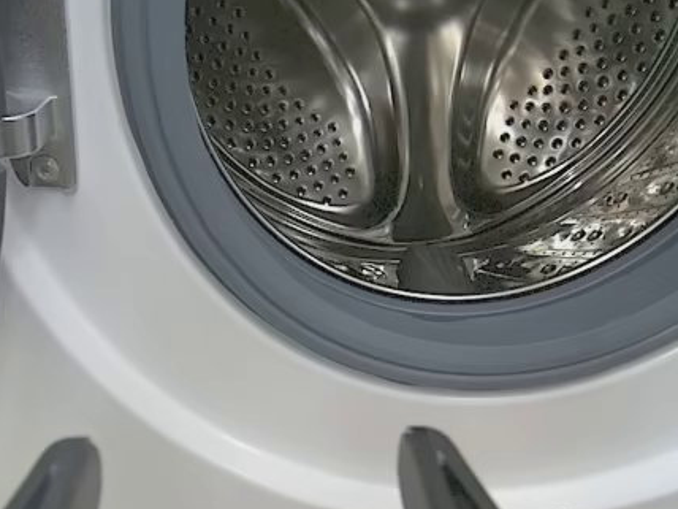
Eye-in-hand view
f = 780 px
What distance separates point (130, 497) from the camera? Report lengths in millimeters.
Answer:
388 mm
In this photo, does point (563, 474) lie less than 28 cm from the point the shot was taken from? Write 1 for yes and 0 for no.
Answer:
0
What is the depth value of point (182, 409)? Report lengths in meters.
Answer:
0.380 m
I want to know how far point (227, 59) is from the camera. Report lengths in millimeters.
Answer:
586 mm
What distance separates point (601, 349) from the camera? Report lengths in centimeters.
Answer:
38.2 cm
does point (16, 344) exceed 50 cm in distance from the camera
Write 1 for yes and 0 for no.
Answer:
0
